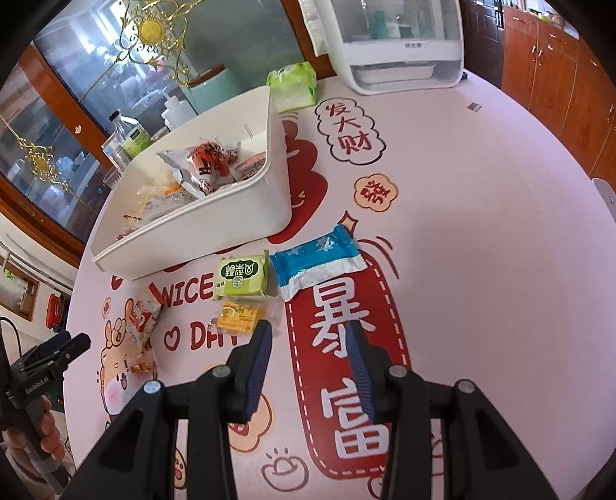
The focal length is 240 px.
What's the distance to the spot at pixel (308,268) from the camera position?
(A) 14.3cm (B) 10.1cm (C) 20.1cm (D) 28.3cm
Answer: C
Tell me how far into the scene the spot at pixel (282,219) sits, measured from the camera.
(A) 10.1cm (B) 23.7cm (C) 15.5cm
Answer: B
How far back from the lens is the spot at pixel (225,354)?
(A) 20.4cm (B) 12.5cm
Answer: A
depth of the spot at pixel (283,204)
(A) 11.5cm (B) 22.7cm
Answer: B
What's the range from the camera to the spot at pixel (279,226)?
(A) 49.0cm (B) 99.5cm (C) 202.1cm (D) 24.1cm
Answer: D
